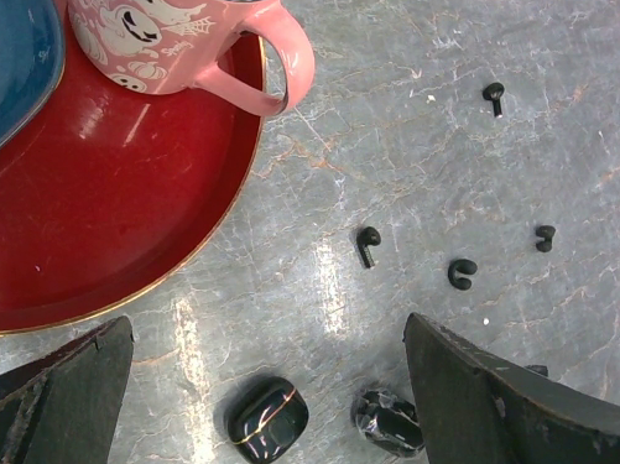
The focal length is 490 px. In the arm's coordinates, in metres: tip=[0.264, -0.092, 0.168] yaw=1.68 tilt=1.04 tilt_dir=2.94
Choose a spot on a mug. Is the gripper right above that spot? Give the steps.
Mug: at (155, 25)
Going straight down, the gripper lands at: (148, 315)
Gap right in the image ≈ -0.020 m
Gap up in the image ≈ 0.129 m
Image right, in the arm's axes = (cos(yaw), sin(yaw)) = (cos(1.68), sin(1.68)) = (-0.109, 0.994)
Image up, in the arm's axes = (-sin(yaw), cos(yaw)) = (-0.994, -0.109)
Move = gap right · image right + gap up · image up = -0.020 · (-0.109, 0.994) + 0.129 · (-0.994, -0.109) = (-0.126, -0.034) m
New position = tip + move = (0.264, -0.092) + (-0.126, -0.034) = (0.138, -0.126) m
Length of the move = √((-0.126)² + (-0.034)²) = 0.131 m
Lined up (within 0.02 m)? 0.131 ≥ 0.02, so no
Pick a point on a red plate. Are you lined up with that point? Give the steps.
Red plate: at (115, 183)
Going straight down, the gripper lands at: (148, 315)
Gap right in the image ≈ -0.022 m
Gap up in the image ≈ 0.076 m
Image right, in the arm's axes = (cos(yaw), sin(yaw)) = (cos(1.68), sin(1.68)) = (-0.109, 0.994)
Image up, in the arm's axes = (-sin(yaw), cos(yaw)) = (-0.994, -0.109)
Move = gap right · image right + gap up · image up = -0.022 · (-0.109, 0.994) + 0.076 · (-0.994, -0.109) = (-0.073, -0.030) m
New position = tip + move = (0.264, -0.092) + (-0.073, -0.030) = (0.191, -0.122) m
Length of the move = √((-0.073)² + (-0.030)²) = 0.079 m
Lined up (within 0.02 m)? 0.079 ≥ 0.02, so no
